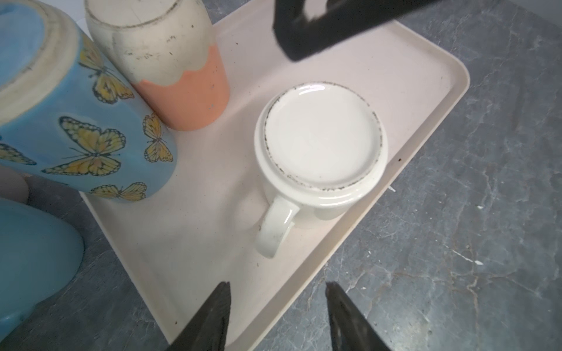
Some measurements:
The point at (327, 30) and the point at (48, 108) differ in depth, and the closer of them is the point at (327, 30).
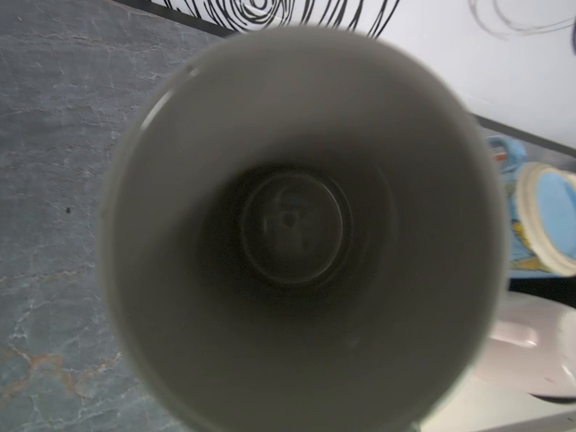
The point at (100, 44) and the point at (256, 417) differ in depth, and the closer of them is the point at (256, 417).
